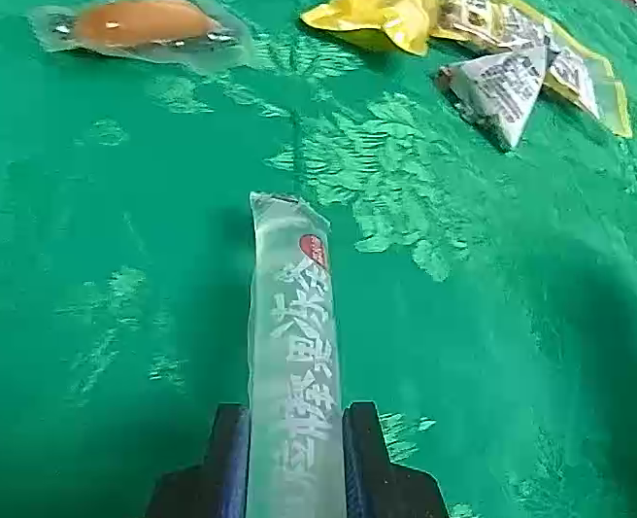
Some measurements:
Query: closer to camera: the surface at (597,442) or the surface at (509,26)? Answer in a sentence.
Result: The surface at (597,442) and the surface at (509,26) differ in depth, and the closer of them is the surface at (597,442).
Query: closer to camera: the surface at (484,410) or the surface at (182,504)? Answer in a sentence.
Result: The surface at (484,410) and the surface at (182,504) differ in depth, and the closer of them is the surface at (182,504).
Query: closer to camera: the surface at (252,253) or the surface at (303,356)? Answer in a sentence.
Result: The surface at (252,253) and the surface at (303,356) differ in depth, and the closer of them is the surface at (303,356).
